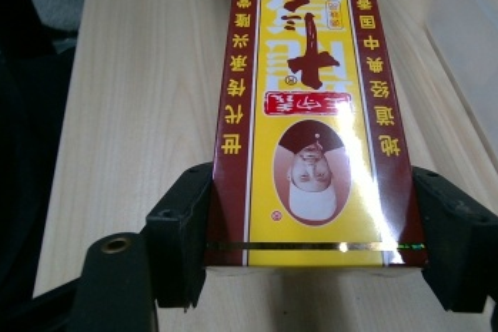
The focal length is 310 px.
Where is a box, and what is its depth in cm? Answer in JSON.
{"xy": [314, 205], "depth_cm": 7.7}
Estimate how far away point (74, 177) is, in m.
0.160
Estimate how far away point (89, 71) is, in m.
0.192
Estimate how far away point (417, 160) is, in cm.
16.2
